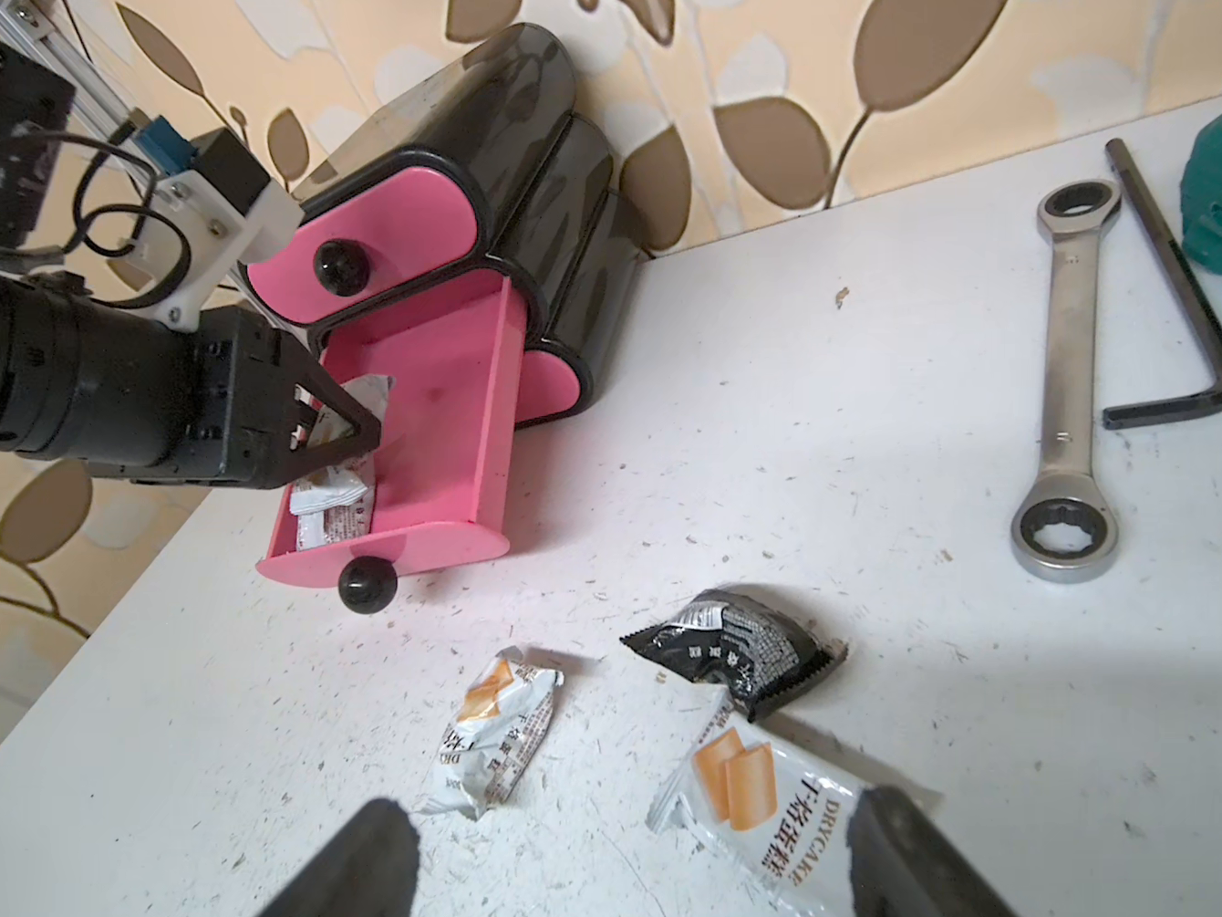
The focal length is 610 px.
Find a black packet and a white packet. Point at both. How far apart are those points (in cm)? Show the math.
Black packet: pixel (730, 642), depth ≈ 24.3 cm
White packet: pixel (493, 734), depth ≈ 28.1 cm
Gap across the image ≈ 11.3 cm
Depth gap = 28.1 - 24.3 = 3.8 cm
Distance = √(gap across the image² + depth gap²) = √(11.3² + 3.8²) = 11.9 cm
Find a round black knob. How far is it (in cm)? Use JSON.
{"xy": [342, 262], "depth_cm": 36.7}
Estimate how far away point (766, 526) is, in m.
0.305
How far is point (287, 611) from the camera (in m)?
0.461
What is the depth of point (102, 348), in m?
0.233
